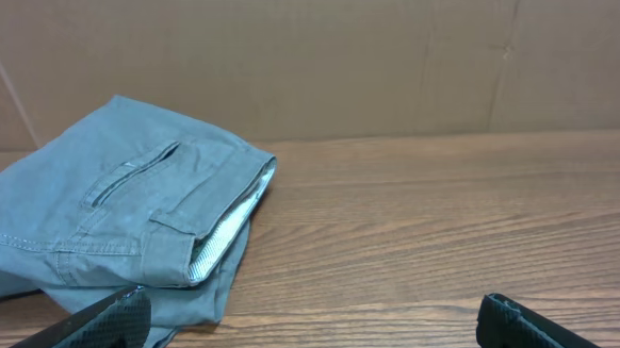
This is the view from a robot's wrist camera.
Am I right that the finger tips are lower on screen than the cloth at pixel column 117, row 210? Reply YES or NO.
YES.
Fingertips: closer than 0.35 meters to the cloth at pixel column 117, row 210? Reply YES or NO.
YES.
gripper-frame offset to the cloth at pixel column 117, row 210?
Left by 0.176 meters, down by 0.083 meters and forward by 0.192 meters.
